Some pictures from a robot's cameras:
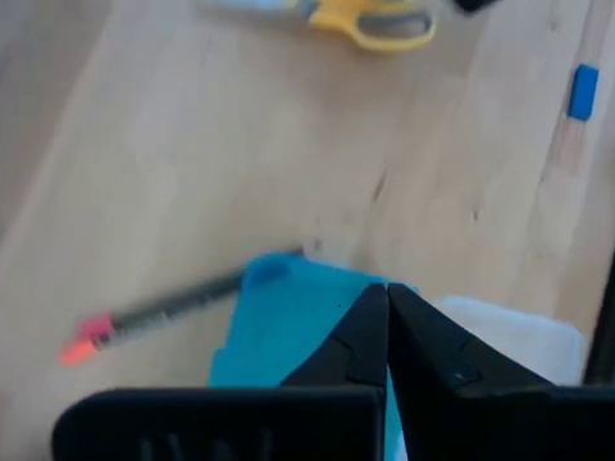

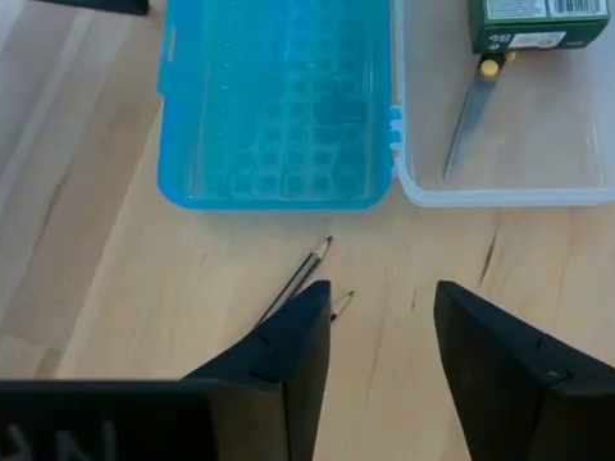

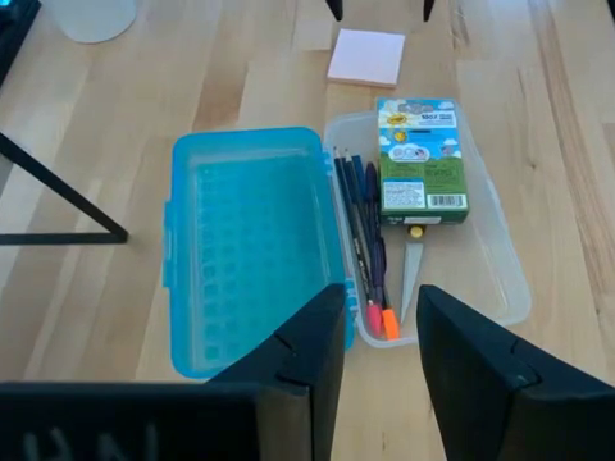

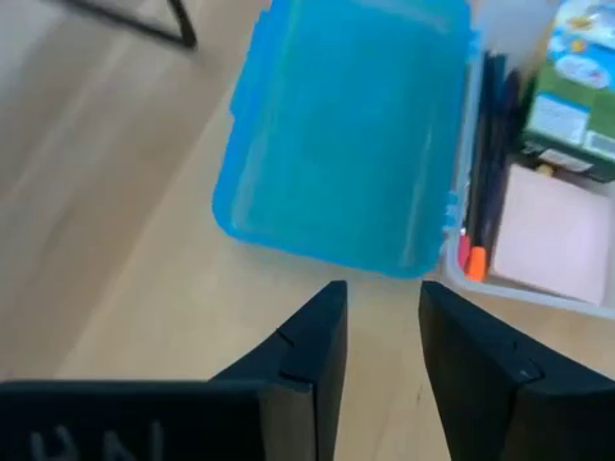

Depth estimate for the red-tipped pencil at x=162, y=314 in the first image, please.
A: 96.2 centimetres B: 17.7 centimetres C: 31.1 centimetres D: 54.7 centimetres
C
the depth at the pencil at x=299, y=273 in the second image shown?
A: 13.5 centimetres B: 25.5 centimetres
B
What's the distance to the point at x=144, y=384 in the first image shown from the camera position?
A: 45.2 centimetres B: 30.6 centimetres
B
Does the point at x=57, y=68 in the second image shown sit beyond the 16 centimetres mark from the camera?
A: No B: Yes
B
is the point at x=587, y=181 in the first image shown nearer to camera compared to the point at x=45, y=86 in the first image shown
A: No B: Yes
A
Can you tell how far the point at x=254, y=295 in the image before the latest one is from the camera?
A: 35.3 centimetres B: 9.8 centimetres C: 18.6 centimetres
A
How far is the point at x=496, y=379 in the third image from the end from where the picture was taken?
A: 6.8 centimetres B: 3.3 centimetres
A
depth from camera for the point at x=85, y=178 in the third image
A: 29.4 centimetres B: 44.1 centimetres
B
